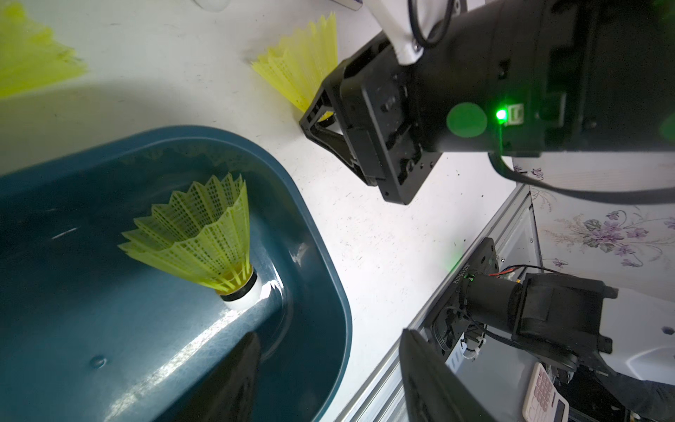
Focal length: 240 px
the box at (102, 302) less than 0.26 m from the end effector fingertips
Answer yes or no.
Yes.
